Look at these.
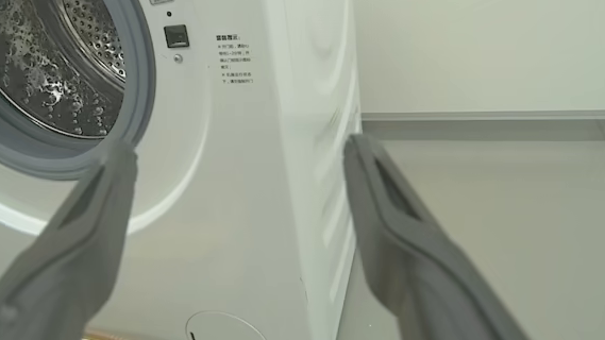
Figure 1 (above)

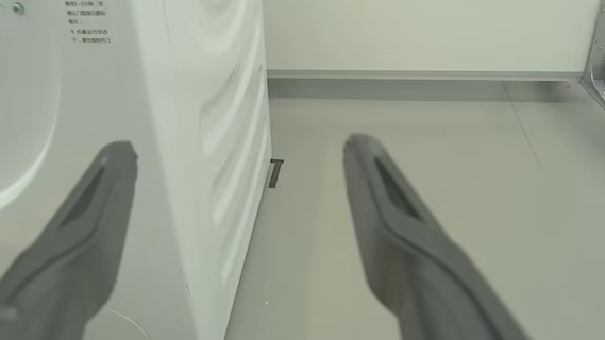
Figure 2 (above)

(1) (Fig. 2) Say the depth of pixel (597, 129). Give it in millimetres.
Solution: ~1013 mm
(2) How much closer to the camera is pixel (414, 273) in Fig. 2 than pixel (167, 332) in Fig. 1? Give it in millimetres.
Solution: 597 mm
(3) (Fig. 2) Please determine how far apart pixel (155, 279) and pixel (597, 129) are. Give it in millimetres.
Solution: ~858 mm
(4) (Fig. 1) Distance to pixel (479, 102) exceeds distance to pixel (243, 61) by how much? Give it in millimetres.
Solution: ~676 mm
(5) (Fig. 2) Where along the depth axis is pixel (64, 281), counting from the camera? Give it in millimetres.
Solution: ~79 mm
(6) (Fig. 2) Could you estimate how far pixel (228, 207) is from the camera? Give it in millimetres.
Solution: ~617 mm
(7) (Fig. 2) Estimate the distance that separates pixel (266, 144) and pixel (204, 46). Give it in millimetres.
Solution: ~393 mm
